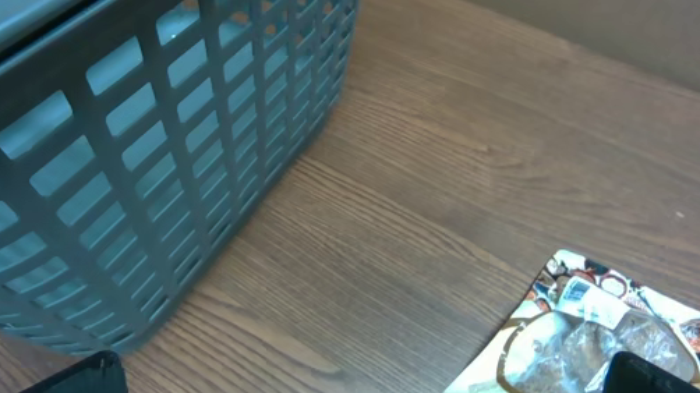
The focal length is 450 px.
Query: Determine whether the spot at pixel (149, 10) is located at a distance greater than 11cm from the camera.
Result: Yes.
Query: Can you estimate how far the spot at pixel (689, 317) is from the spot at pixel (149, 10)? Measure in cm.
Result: About 45.1cm.
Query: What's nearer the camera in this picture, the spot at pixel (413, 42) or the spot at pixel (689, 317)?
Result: The spot at pixel (689, 317).
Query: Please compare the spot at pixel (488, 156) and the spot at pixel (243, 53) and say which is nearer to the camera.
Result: The spot at pixel (243, 53).
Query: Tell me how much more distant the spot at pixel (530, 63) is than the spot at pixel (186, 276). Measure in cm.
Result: About 25.0cm.
